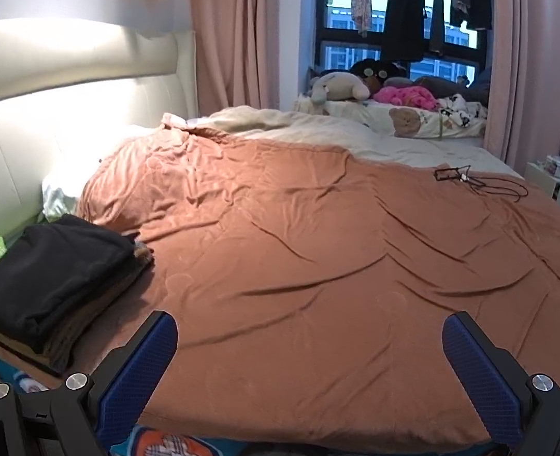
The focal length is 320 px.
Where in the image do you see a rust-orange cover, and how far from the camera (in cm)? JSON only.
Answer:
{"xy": [356, 253], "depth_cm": 65.1}

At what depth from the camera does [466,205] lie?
2.742 feet

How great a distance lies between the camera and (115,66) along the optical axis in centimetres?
110.0

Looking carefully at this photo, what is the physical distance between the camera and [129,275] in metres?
0.495

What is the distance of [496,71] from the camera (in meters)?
1.341

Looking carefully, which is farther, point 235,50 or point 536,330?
point 235,50

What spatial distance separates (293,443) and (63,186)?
0.857 meters

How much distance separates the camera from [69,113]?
0.875 metres

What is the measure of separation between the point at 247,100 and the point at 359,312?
1583mm

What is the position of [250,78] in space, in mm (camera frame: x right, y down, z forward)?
(-183, -859, 1686)

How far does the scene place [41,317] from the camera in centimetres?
30.2

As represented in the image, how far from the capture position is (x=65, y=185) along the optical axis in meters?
0.757

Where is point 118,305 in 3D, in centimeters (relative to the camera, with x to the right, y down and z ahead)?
(-28.1, 13.3, 48.8)

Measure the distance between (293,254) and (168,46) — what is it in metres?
1.474

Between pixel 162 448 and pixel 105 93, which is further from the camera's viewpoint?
pixel 105 93

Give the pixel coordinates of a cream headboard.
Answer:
(19, 108)

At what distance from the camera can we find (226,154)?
1167 millimetres

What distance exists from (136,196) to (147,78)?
0.907 metres
